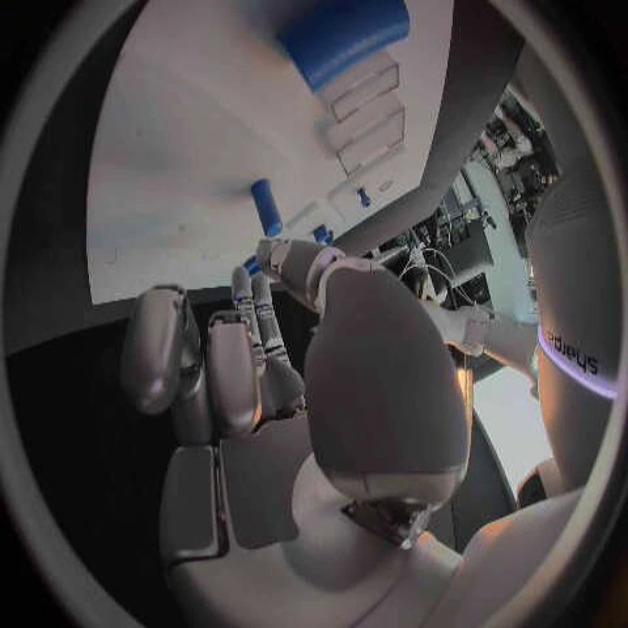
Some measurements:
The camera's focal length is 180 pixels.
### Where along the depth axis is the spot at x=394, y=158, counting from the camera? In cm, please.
17.8 centimeters from the camera.

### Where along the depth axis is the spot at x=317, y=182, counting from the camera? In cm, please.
17.7 centimeters from the camera.

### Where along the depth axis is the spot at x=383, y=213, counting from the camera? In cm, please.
35.7 centimeters from the camera.

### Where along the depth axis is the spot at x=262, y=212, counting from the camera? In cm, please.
12.8 centimeters from the camera.

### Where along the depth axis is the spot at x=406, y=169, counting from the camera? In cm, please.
21.0 centimeters from the camera.

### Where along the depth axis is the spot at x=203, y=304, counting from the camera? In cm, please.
35.3 centimeters from the camera.

